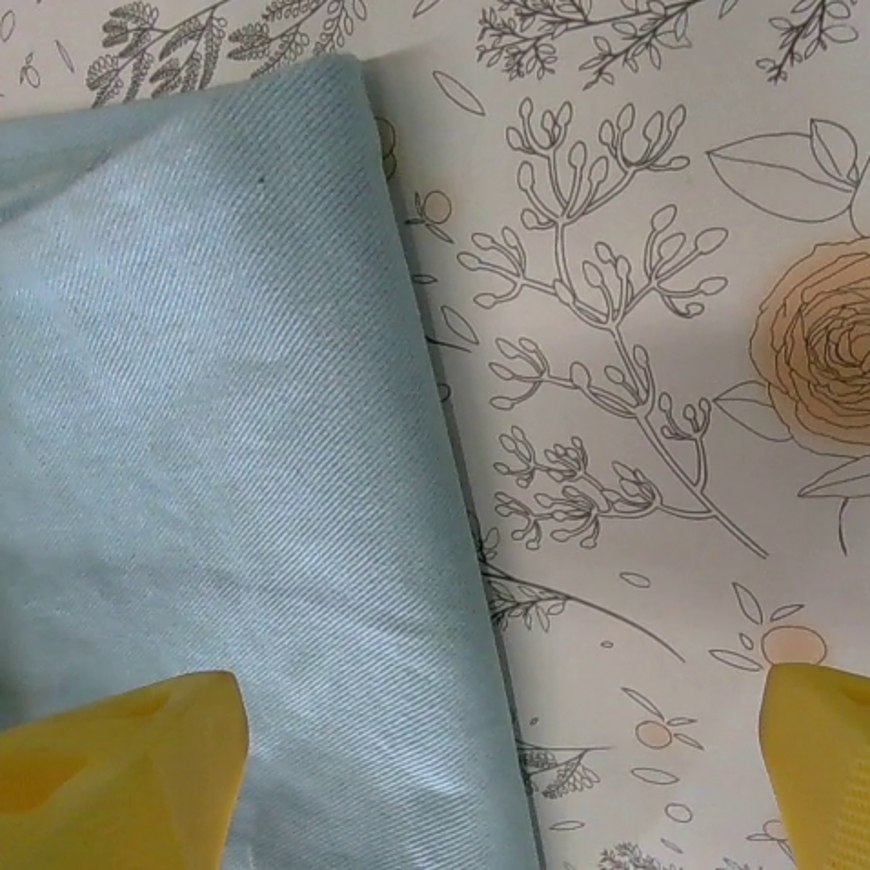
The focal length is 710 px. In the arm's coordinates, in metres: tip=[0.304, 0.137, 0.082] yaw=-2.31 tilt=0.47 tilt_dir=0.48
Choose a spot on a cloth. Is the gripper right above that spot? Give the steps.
Cloth: pixel (181, 459)
Where the gripper would land: (638, 512)
Gap right in the picture ≈ -0.112 m
Gap up in the picture ≈ 0.005 m
Picture right, in the arm's axes = (cos(yaw), sin(yaw)) = (cos(-2.31), sin(-2.31)) = (-0.674, -0.739)
Picture up, in the arm's axes = (-sin(yaw), cos(yaw)) = (0.739, -0.674)
Move = gap right × picture right + gap up × picture up = -0.112 × (-0.674, -0.739) + 0.005 × (0.739, -0.674) = (0.079, 0.079) m
New position = tip + move = (0.304, 0.137) + (0.079, 0.079) = (0.383, 0.216) m
Distance to move = √(0.079² + 0.079²) = 0.112 m
Lined up (within 0.02 m)? 0.112 ≥ 0.02, so no
